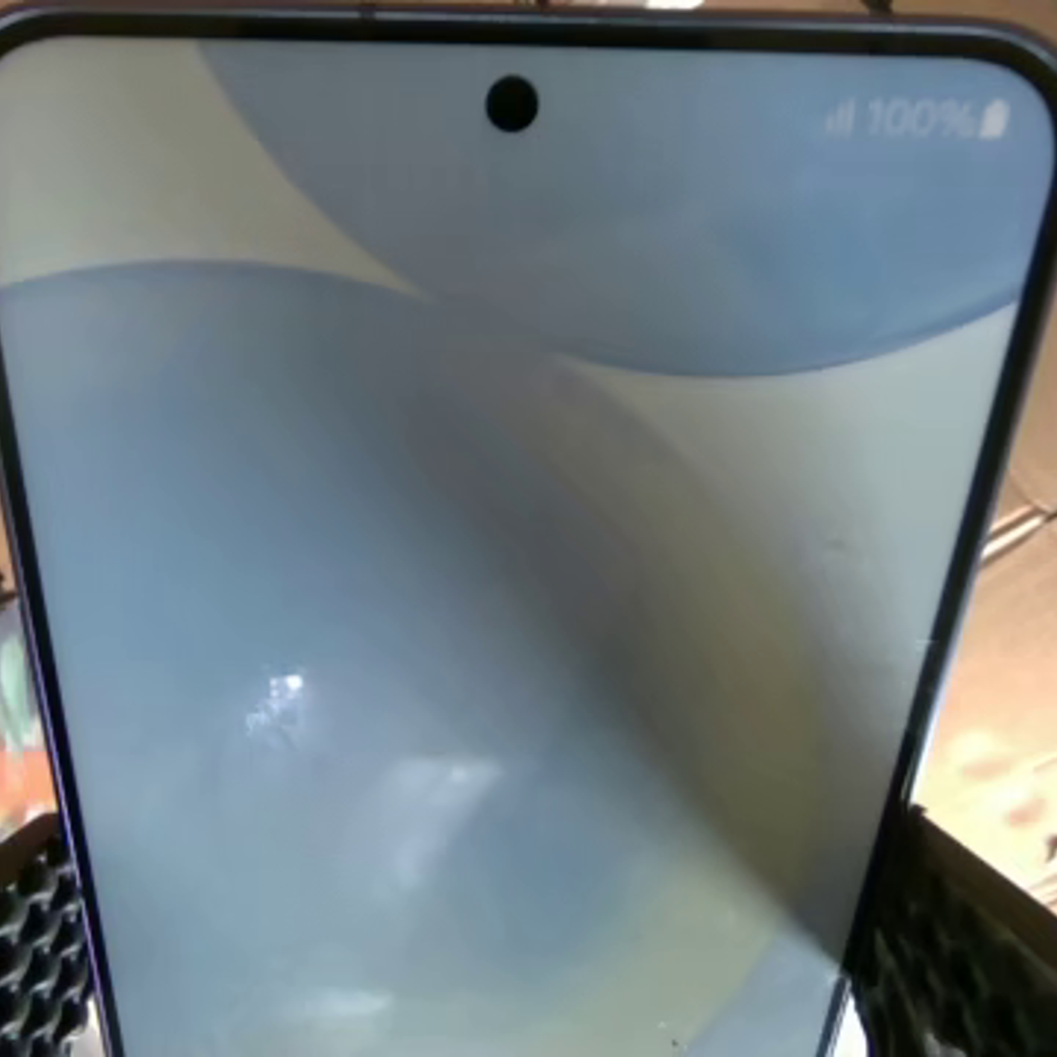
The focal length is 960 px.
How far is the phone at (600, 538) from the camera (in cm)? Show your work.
Physical span ≈ 7.4 cm
Opposite edges: (8, 528), (980, 546)
Apparent span = √((980 − 8)² + (546 − 528)²) = 972 px
Distance = focal length × physical span / apparent span = 960 × 7.4 / 972 = 7.3 cm
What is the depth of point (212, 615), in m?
0.075
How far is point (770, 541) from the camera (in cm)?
7.2
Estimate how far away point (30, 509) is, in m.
0.072
